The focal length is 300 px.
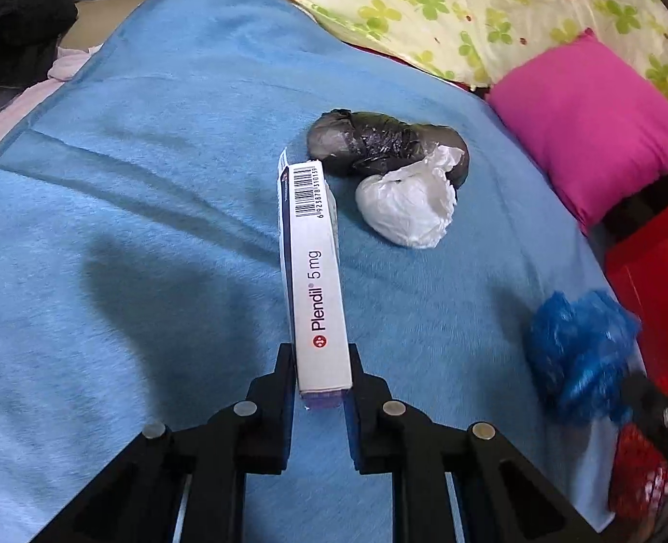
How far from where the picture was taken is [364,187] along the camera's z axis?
167 millimetres

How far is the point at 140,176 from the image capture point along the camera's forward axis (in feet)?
0.50

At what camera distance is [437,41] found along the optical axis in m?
0.52

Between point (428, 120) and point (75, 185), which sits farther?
point (428, 120)

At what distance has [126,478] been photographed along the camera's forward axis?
44 millimetres

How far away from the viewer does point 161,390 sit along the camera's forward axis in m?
0.10

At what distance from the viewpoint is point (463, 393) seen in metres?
0.14

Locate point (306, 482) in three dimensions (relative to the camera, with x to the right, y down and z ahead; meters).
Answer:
(-0.010, 0.090, 0.103)

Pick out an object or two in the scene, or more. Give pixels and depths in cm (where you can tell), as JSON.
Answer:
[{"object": "crumpled white tissue", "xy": [409, 206], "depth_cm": 15.0}, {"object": "white Plendil medicine box", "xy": [315, 274], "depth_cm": 10.1}, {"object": "blue blanket", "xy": [122, 235], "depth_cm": 13.1}, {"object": "pink pillow", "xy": [600, 124]}, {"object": "black plastic wad", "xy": [382, 141], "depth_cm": 17.8}]

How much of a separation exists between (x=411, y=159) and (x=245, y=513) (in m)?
0.21

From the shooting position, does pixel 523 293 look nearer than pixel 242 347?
No

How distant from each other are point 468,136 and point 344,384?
0.35 metres

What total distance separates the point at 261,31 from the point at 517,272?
1.418ft

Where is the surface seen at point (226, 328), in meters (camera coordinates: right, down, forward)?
(-0.050, 0.027, 0.128)

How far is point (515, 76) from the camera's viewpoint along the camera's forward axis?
0.40 meters

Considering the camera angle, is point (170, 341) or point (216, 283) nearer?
point (170, 341)

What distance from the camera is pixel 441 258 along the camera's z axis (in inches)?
7.39

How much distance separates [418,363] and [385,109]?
268 millimetres
